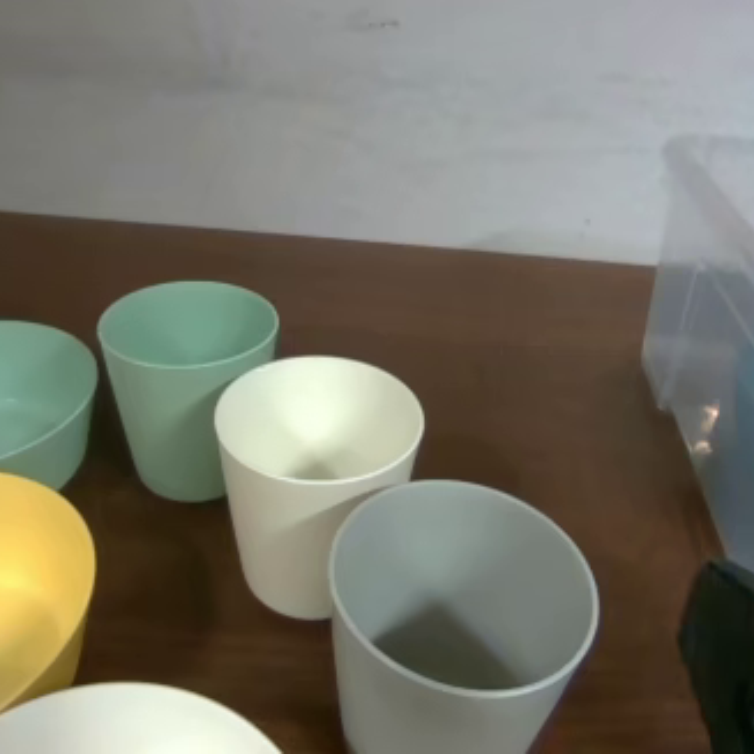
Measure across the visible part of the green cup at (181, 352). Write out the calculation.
Actual span ≈ 9.6 cm
Endpoints: (139, 473), (207, 281)
Span in the image = √((207 − 139)² + (473 − 281)²) = 204 px
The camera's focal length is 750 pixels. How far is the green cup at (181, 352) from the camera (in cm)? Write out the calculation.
Distance from the camera = focal length × actual span ÷ span in the image = 750 × 9.6 ÷ 204 = 35.3 cm
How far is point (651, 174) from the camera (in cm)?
57.5
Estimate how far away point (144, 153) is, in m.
0.611
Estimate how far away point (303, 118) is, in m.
0.583
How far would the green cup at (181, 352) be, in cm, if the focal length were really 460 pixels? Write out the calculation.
Distance from the camera = focal length × actual span ÷ span in the image = 460 × 9.6 ÷ 204 = 21.6 cm
